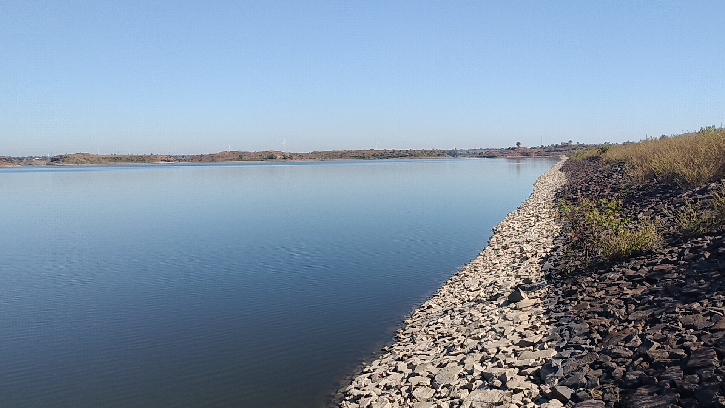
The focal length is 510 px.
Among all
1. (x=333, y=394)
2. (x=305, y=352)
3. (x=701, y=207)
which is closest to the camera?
(x=333, y=394)

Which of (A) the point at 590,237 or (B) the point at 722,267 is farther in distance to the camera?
(A) the point at 590,237

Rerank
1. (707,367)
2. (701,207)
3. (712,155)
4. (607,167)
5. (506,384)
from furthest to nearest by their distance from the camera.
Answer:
1. (607,167)
2. (712,155)
3. (701,207)
4. (506,384)
5. (707,367)

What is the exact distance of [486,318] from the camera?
26.8 feet

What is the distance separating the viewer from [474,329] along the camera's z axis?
7867 mm

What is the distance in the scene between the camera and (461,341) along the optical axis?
7.52 m

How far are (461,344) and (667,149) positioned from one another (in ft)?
51.6

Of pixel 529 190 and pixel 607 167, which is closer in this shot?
pixel 607 167

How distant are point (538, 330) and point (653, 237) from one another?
133 inches

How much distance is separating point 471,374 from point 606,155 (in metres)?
36.9

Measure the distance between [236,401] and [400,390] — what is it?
2.27m

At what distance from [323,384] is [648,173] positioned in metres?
14.9

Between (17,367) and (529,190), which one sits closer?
(17,367)

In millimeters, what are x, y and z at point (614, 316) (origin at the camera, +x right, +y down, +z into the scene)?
(3232, 1441, 6523)

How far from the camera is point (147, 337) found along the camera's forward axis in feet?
30.2

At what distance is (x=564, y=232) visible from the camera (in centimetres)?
1419

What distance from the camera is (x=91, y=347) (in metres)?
8.80

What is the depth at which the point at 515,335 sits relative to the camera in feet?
23.0

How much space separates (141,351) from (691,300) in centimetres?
818

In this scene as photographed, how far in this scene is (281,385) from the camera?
729cm

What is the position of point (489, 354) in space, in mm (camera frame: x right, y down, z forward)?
(1661, 1966, 6629)

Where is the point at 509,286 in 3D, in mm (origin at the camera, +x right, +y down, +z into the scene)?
(2860, 1608, 9867)

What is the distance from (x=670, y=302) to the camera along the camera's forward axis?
6.22 m
